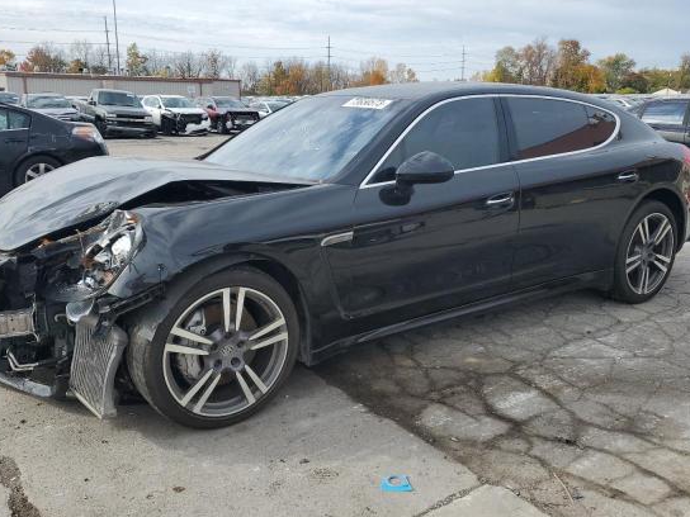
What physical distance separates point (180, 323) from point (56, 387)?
2.06 ft

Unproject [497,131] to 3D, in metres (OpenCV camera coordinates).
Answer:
(0.93, -0.78, 4.05)

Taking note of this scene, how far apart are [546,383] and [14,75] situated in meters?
57.1

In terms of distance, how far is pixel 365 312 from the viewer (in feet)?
11.3

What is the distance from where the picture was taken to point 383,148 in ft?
11.7

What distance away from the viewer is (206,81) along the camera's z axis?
56.8 meters

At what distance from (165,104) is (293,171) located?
2437cm

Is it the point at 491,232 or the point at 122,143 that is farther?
the point at 122,143

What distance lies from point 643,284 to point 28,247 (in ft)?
13.8

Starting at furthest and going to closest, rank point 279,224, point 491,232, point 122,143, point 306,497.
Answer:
1. point 122,143
2. point 491,232
3. point 279,224
4. point 306,497

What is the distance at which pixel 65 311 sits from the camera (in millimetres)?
2863

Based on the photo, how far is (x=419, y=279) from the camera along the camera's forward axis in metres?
3.60

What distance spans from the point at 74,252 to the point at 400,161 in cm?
172

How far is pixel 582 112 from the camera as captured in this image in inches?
182

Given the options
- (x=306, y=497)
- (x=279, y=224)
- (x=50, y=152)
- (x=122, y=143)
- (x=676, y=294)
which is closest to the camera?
(x=306, y=497)

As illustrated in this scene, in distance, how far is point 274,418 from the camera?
318 centimetres

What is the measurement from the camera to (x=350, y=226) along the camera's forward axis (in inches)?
131

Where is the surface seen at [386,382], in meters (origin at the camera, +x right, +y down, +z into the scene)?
(0.23, 0.68, 3.61)

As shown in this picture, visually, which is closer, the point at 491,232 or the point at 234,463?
the point at 234,463

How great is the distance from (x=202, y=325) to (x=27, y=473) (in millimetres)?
932

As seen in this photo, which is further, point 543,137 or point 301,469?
point 543,137

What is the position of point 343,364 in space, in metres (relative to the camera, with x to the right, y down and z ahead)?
(-0.01, 0.62, 3.84)

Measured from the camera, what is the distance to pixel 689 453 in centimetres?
295
